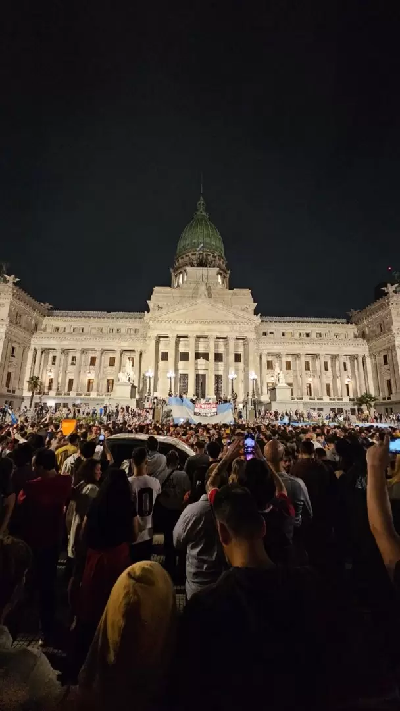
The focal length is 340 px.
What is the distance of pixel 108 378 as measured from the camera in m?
58.6

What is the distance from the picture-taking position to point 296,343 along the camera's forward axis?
59500 mm

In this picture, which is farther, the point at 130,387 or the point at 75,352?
the point at 75,352

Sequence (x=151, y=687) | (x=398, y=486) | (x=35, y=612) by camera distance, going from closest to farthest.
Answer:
(x=151, y=687) → (x=398, y=486) → (x=35, y=612)

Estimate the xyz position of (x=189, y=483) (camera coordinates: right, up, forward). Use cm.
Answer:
(-18, -230, 602)

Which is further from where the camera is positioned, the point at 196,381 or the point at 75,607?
the point at 196,381

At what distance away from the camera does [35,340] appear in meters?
58.4

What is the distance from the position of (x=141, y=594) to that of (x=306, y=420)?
37.4m

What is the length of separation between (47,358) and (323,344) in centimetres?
4880

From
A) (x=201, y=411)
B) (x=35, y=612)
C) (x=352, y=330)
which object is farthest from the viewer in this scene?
(x=352, y=330)

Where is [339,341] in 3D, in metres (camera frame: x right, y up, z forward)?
(24.71, 2.50, 59.28)

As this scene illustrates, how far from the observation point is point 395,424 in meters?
30.5

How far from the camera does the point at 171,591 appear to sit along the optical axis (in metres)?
1.49

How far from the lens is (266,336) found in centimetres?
6166

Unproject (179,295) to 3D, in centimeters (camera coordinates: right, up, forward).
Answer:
(-361, 1048, 5841)

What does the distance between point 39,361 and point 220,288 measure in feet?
113

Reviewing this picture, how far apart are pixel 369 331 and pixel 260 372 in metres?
20.6

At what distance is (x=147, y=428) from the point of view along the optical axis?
13.7 meters

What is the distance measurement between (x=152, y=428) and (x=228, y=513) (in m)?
12.9

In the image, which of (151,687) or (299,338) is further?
(299,338)

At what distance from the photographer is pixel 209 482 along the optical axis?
404 centimetres

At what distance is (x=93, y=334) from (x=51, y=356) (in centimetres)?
846

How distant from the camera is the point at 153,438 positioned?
709 cm
